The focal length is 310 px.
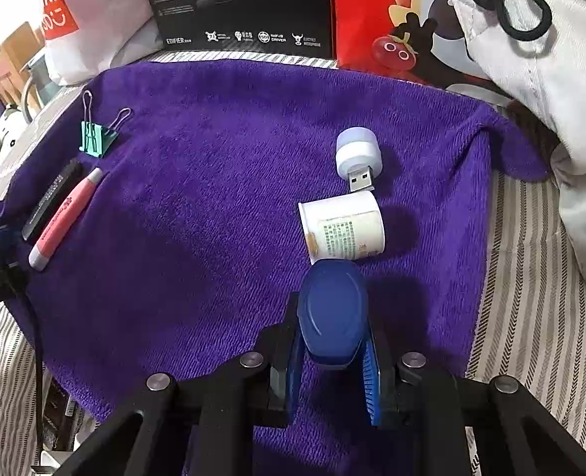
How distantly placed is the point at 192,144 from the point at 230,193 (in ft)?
0.184

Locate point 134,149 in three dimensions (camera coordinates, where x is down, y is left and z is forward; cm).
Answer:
(-6.4, 12.1, 20.1)

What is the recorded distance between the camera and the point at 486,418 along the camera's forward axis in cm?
5.7

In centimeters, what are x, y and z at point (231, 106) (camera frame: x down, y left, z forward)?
(-9.0, 4.5, 19.4)

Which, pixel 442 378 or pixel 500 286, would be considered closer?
pixel 442 378

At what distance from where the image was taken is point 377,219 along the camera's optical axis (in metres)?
0.115

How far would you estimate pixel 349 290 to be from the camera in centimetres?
9.4

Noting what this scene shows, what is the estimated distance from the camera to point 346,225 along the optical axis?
116 millimetres

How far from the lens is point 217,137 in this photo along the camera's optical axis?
7.45 inches

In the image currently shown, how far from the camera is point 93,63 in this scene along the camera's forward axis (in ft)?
0.882

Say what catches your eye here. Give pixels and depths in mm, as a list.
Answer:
- blue cap (333, 312): 92 mm

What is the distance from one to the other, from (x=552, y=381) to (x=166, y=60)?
429mm

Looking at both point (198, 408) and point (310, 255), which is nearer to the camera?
point (198, 408)

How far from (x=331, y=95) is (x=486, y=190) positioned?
102mm

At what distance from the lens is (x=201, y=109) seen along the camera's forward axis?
20.3 centimetres

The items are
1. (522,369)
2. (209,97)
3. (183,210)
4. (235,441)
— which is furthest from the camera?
(209,97)

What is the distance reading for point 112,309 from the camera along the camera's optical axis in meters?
0.145

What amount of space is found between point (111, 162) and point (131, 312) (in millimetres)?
125
